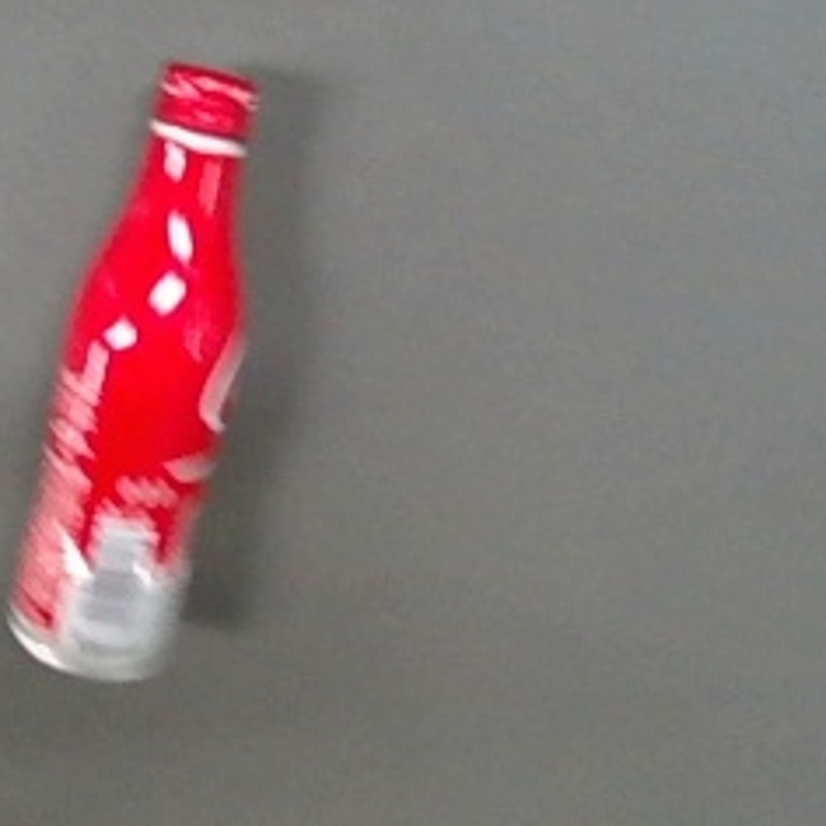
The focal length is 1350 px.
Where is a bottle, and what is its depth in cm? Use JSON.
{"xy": [152, 344], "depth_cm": 38.2}
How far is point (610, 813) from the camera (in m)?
0.456
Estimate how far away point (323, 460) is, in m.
0.436
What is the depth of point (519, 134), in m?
0.404
